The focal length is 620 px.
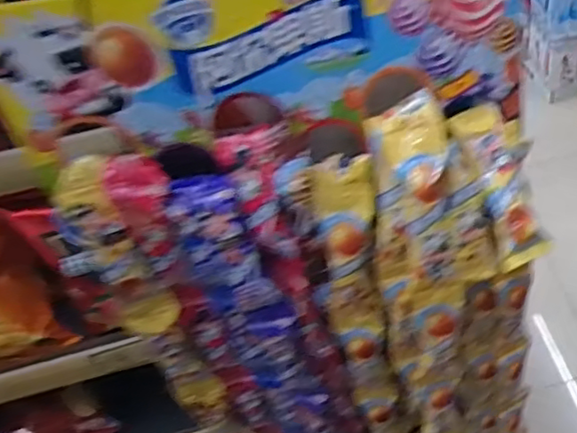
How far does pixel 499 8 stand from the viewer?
389mm

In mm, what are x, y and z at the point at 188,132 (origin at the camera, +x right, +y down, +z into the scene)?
(-63, -55, 441)

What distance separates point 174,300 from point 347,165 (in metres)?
0.181

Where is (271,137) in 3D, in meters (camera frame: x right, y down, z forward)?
(-0.009, -0.053, 0.433)

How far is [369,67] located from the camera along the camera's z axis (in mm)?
408

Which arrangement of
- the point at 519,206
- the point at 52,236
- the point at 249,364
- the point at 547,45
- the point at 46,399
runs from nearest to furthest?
1. the point at 519,206
2. the point at 249,364
3. the point at 52,236
4. the point at 46,399
5. the point at 547,45

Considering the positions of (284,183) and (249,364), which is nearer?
(284,183)

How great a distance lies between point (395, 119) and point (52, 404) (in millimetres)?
642

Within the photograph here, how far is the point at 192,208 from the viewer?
452mm

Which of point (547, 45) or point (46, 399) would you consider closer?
point (46, 399)

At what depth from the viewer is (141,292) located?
19.66 inches

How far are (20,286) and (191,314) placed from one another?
291mm

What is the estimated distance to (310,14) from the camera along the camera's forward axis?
393 mm

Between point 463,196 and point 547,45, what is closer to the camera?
point 463,196

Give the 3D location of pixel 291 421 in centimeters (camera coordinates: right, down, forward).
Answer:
(0.5, 21.0, 64.7)

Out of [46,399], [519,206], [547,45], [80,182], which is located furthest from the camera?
[547,45]

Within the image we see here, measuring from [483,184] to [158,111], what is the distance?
21.7 centimetres

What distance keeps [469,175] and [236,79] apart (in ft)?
0.550

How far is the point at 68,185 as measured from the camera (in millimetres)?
445

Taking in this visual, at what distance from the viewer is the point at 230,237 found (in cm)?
45.7

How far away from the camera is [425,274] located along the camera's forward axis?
439mm

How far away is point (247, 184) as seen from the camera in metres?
0.440

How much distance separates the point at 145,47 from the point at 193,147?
7.7 centimetres
